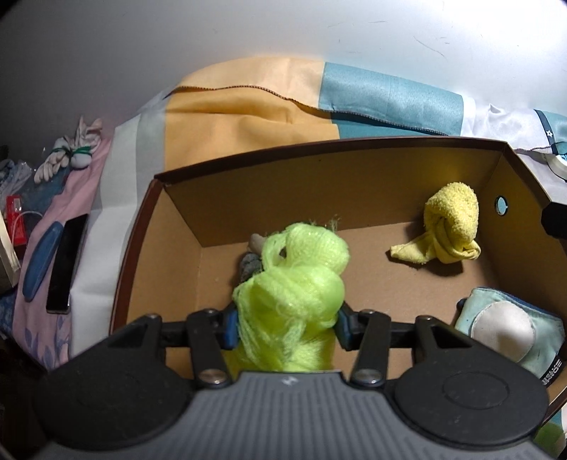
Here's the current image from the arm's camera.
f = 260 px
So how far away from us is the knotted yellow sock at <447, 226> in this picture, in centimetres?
20.6
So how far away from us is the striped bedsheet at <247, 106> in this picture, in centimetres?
32.1
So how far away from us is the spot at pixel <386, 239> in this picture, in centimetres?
25.6
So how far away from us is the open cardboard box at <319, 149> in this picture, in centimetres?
18.7
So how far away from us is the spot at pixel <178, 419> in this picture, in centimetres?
4.2
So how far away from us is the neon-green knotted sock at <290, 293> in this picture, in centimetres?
10.7
